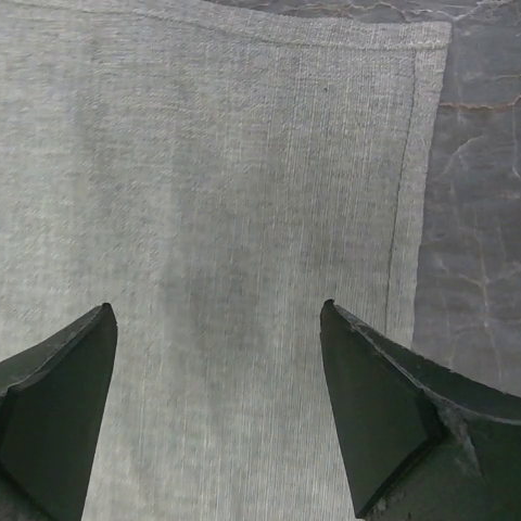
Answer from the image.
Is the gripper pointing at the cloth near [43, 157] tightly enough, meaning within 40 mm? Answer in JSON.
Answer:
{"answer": false}
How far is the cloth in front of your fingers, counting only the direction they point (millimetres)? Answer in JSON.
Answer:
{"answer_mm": 66}
